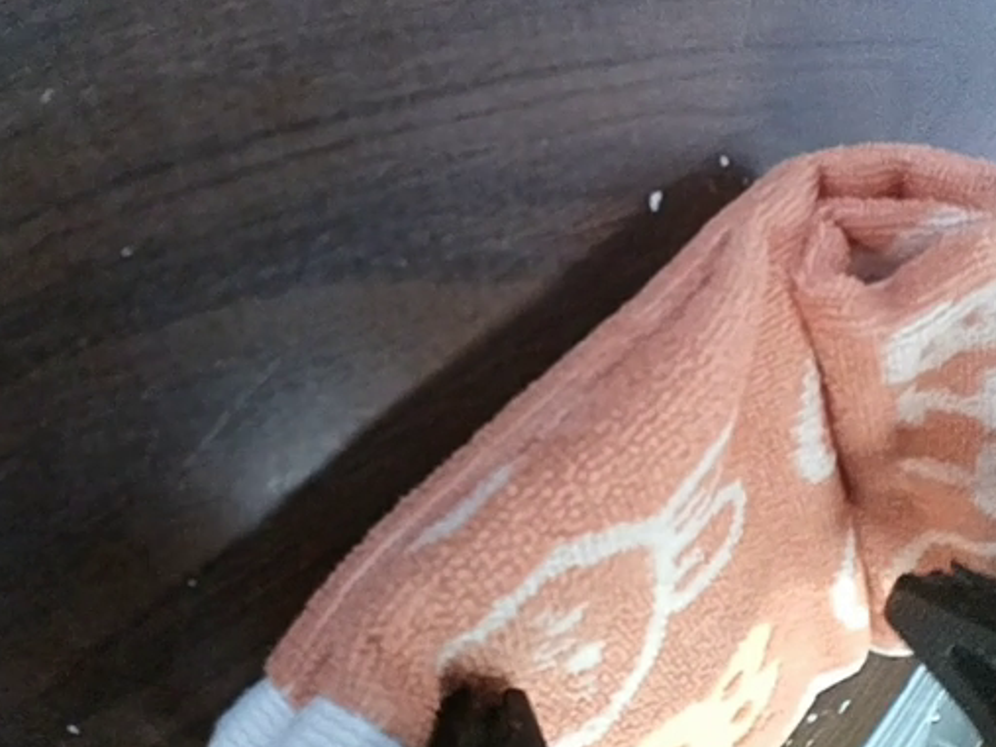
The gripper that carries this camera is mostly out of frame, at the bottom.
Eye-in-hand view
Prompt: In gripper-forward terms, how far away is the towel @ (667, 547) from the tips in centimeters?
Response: 1.3 centimetres

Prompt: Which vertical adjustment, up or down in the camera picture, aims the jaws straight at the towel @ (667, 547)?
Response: Up

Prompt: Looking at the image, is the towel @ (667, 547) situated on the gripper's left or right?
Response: Right

